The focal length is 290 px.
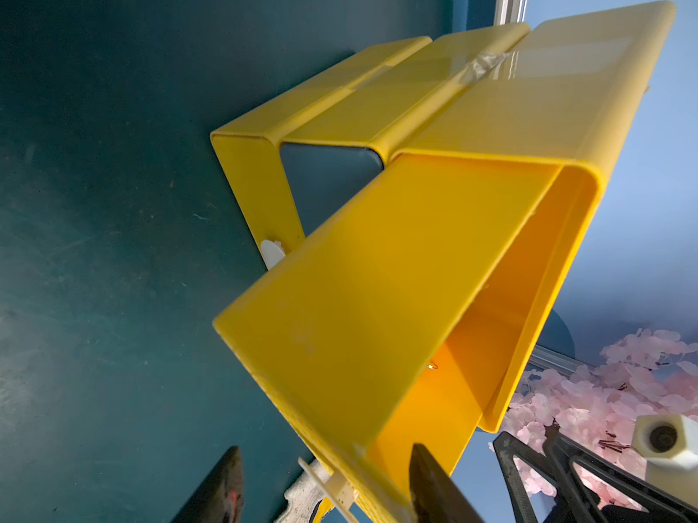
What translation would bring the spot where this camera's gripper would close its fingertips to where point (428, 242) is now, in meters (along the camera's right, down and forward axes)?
(0.032, -0.061, 0.002)

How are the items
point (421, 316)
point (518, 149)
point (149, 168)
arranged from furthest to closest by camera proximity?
point (149, 168) > point (518, 149) > point (421, 316)

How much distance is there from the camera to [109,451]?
0.21m

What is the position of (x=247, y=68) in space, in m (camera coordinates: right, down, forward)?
(-0.077, -0.135, 0.222)

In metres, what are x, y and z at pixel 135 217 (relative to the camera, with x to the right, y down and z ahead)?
(-0.142, -0.027, 0.186)

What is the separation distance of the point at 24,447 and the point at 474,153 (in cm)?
29.9

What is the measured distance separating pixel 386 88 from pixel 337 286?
14.2 centimetres

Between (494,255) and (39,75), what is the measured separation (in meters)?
0.22

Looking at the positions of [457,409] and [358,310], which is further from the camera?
[457,409]

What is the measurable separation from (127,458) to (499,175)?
322 mm

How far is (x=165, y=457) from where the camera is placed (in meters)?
0.25

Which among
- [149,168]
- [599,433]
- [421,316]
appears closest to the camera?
[421,316]

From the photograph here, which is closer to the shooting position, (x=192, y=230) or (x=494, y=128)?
(x=494, y=128)

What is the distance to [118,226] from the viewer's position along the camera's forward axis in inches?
7.05

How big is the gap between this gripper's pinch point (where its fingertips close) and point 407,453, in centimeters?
13.8

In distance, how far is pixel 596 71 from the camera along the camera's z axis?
14.0cm

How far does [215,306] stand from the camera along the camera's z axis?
254 mm

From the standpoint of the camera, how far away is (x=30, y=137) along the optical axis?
0.459ft

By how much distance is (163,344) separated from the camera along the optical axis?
22.4cm

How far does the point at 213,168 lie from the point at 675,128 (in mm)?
534

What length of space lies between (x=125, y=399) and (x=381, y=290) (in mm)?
241

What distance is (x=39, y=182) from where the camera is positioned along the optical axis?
146 mm

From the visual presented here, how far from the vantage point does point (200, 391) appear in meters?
0.27

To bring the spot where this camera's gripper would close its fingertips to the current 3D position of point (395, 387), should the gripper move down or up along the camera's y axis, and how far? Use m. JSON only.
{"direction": "up", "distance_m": 0.028}

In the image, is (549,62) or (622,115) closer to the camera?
(622,115)

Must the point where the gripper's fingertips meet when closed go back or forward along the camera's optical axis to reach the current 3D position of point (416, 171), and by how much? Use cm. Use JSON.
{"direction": "forward", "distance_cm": 2.7}

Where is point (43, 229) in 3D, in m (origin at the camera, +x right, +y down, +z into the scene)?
(-0.171, -0.017, 0.151)
